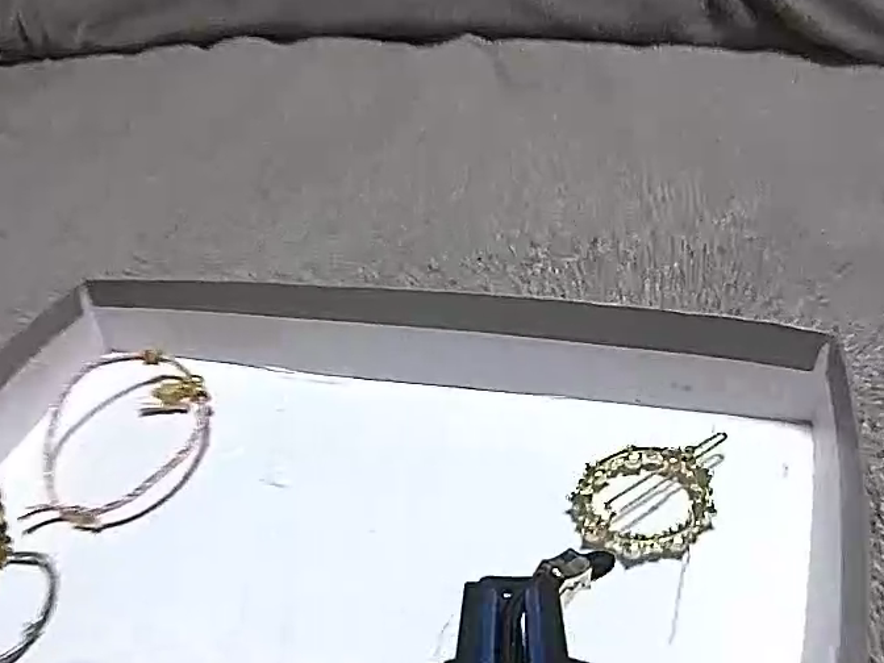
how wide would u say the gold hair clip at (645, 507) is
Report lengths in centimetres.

About 4.1cm across.

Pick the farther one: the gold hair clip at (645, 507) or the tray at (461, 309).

The tray is further away.

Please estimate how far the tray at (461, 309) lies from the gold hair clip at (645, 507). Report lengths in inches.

Looks like 3.4in.

